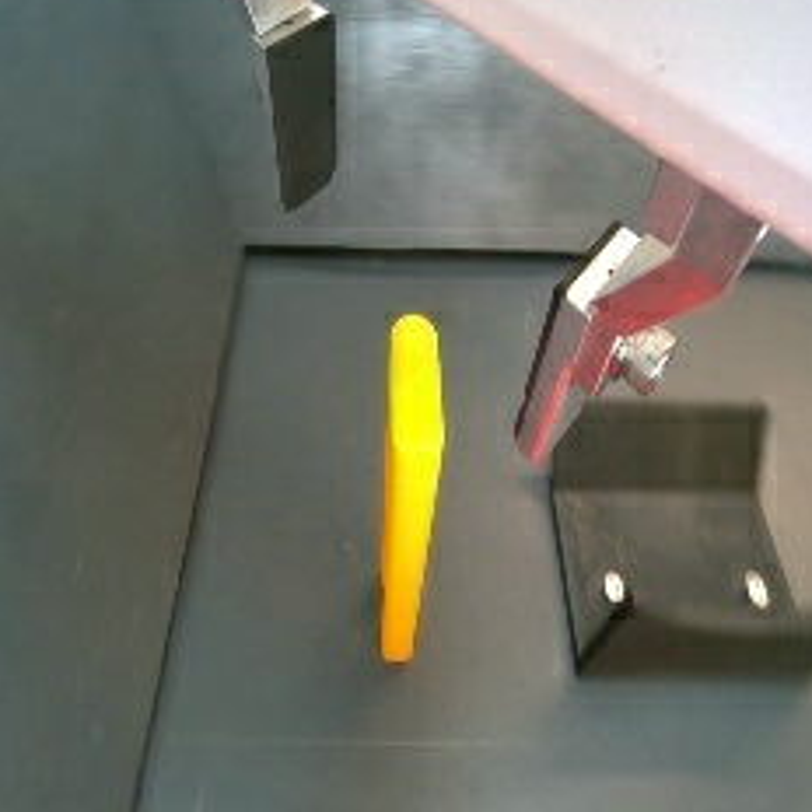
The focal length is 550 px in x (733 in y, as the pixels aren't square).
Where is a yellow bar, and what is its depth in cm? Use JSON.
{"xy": [414, 439], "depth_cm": 15.8}
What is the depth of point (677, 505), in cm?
31.0
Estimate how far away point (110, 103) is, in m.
0.338
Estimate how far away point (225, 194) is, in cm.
39.9
